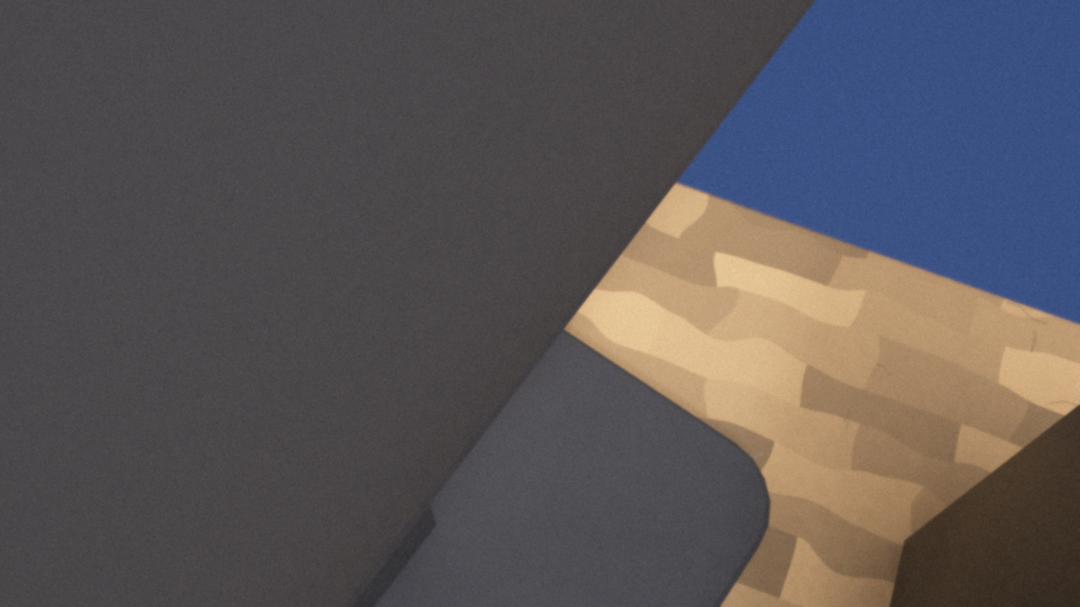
Say which is more distant from the camera: the spot at pixel [718, 75] or the spot at pixel [418, 204].
spot at pixel [718, 75]
Say which is more distant from the camera: the spot at pixel [674, 114] or the spot at pixel [798, 221].
spot at pixel [798, 221]
Say which is more distant from the camera: the spot at pixel [446, 428] or the spot at pixel [648, 394].
spot at pixel [648, 394]
How far off is the spot at pixel [427, 514] from whoever took this picture in meters? Number only.
0.386
